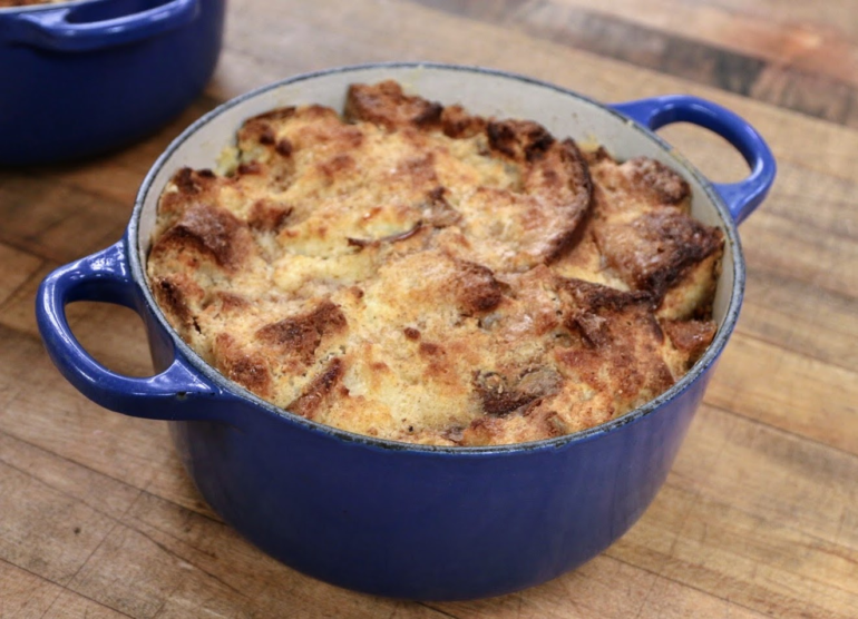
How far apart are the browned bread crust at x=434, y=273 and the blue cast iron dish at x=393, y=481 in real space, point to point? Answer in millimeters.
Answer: Roughly 100 mm in a straight line.
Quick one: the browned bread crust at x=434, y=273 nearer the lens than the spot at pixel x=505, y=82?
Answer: Yes.
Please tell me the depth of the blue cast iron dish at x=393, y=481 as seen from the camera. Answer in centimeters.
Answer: Roughly 53.7 cm.
